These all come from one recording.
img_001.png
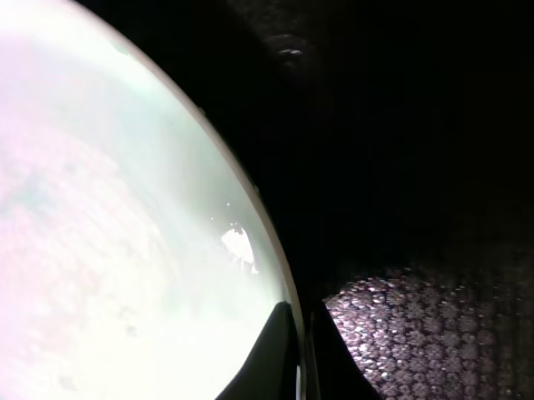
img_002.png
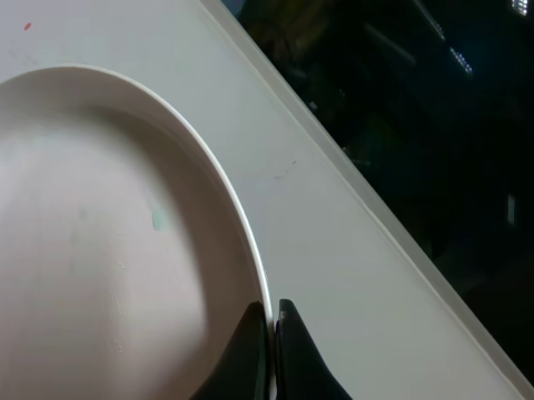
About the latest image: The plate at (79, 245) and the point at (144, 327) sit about 41 millimetres from each other.
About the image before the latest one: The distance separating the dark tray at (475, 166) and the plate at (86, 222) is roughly 114 millimetres.
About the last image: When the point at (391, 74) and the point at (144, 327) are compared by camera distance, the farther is the point at (391, 74).
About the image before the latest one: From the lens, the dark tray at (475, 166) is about 82 millimetres away.
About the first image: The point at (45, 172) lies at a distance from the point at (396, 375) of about 124 millimetres.
